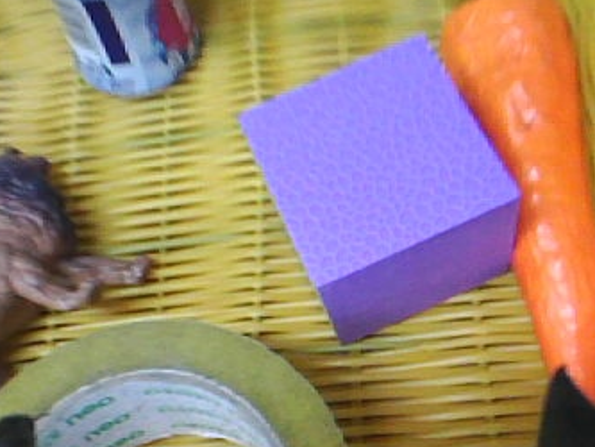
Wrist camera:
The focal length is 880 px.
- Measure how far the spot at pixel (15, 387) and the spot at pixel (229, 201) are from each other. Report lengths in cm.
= 10.4
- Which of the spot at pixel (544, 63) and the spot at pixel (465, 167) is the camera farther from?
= spot at pixel (544, 63)
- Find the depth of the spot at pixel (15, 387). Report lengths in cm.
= 23.4
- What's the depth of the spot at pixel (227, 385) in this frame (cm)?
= 22.8
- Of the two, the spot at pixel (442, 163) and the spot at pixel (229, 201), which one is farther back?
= spot at pixel (229, 201)
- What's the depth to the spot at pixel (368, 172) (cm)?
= 23.8
